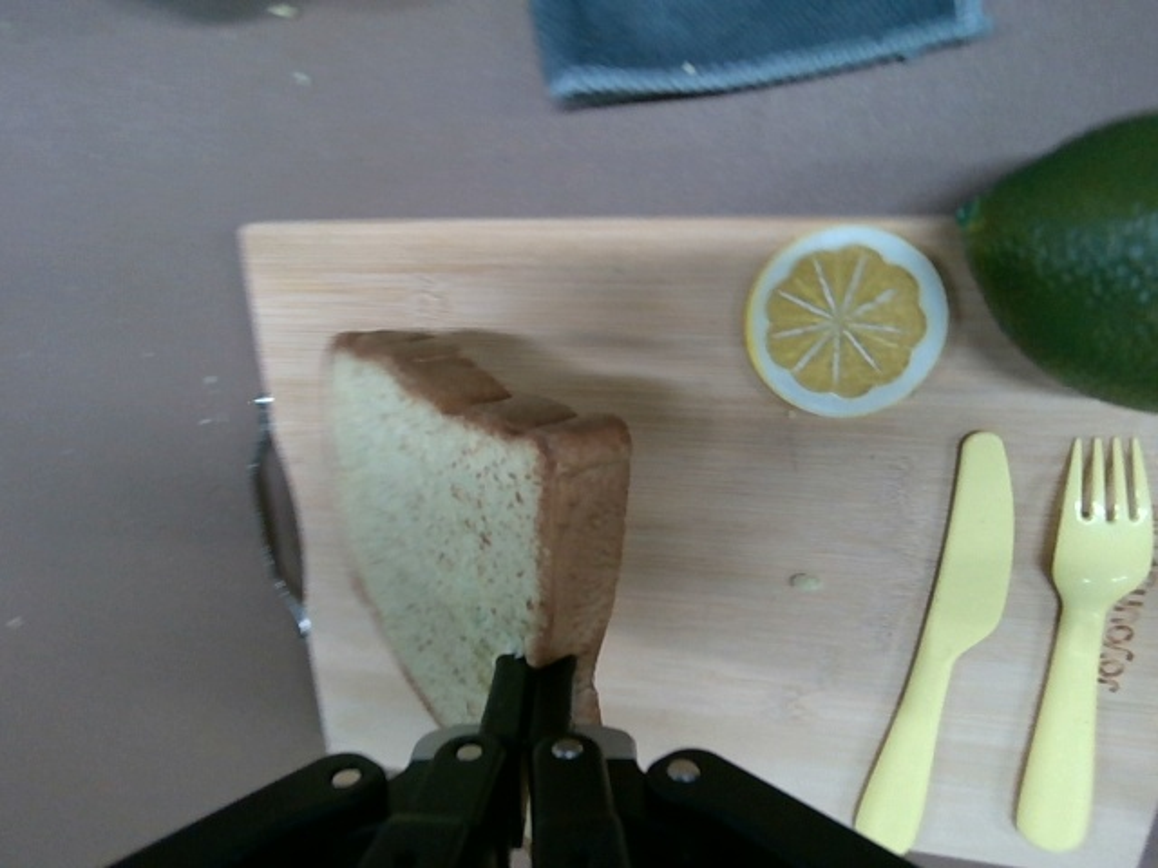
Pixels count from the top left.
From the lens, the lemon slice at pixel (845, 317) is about twenty-one centimetres away.
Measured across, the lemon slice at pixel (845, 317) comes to six centimetres.
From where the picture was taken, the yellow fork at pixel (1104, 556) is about twenty-one centimetres away.
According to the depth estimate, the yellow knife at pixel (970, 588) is twenty-three centimetres from the camera.
